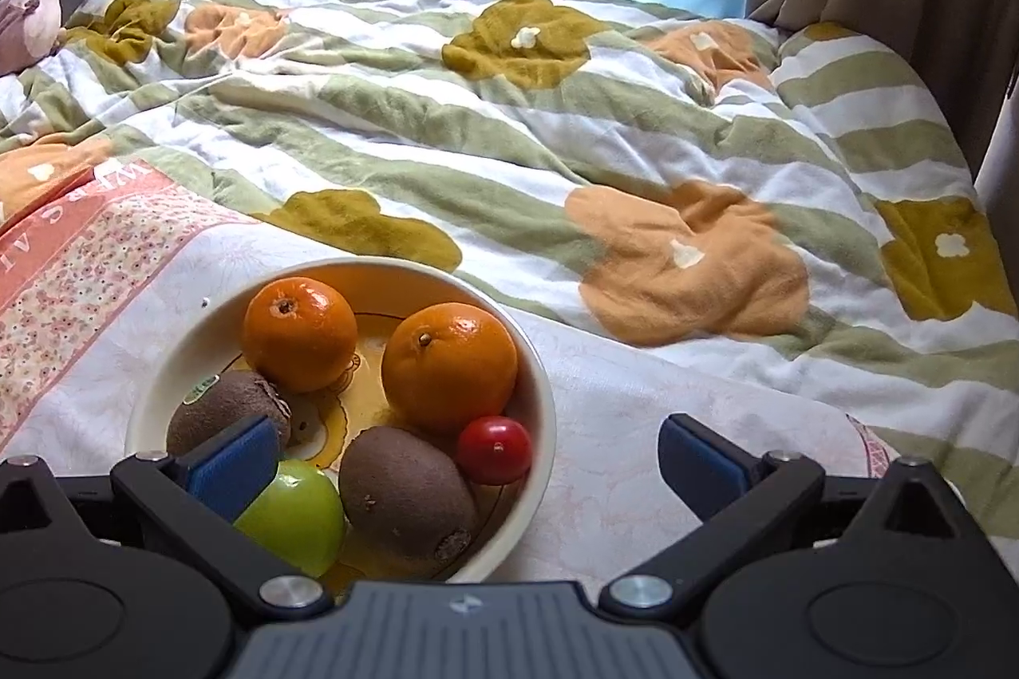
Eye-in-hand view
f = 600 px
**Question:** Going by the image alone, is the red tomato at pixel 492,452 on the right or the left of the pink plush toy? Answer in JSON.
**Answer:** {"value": "right"}

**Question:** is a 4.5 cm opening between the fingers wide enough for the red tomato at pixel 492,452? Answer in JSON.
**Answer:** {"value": true}

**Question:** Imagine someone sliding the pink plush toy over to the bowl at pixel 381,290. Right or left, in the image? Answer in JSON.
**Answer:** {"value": "right"}

